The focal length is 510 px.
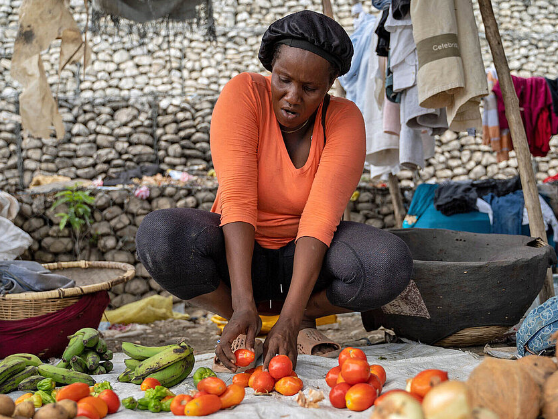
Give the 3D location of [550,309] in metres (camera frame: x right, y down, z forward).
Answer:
(1.10, 0.40, 2.00)

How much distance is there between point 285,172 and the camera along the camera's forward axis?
2.13 metres

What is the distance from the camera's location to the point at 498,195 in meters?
5.04

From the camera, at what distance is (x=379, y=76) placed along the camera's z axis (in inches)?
159

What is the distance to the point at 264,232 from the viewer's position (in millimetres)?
2199

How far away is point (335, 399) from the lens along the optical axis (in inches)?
56.4

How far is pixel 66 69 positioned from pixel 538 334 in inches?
393

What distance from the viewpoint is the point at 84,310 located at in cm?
274

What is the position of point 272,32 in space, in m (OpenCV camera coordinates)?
(-0.02, -0.68, 1.98)

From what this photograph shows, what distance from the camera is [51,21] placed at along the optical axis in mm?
3730

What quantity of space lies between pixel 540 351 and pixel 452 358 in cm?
33

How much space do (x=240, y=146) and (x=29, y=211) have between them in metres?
4.46

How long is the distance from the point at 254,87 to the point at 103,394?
4.32ft

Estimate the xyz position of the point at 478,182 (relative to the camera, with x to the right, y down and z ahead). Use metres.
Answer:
(2.09, -0.29, 5.23)

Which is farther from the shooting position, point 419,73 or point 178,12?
point 178,12

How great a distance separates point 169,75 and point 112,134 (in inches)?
65.5

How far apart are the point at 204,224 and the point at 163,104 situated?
766 centimetres

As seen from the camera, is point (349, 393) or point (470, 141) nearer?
point (349, 393)

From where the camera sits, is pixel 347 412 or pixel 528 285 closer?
pixel 347 412

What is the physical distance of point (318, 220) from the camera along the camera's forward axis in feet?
6.38

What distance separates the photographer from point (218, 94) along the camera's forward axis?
31.4ft

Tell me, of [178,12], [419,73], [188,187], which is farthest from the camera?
[188,187]

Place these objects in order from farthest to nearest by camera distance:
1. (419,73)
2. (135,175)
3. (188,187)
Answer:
(135,175) > (188,187) > (419,73)
